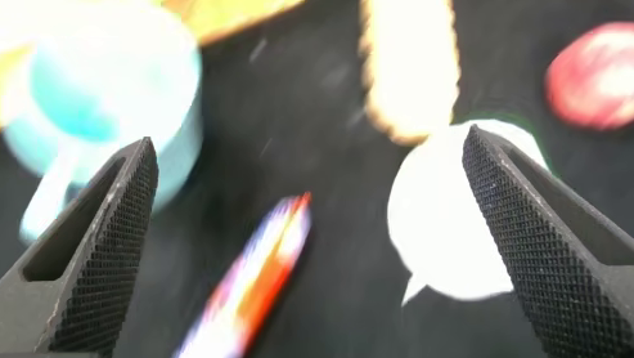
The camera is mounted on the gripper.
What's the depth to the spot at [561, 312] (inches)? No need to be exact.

3 inches.

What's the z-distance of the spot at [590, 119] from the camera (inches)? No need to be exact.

13 inches.

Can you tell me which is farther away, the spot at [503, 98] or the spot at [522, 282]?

The spot at [503, 98].

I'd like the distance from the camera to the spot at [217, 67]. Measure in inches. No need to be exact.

12 inches.

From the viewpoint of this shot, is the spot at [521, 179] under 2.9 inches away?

No.

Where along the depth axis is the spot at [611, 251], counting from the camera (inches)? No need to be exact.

3 inches.

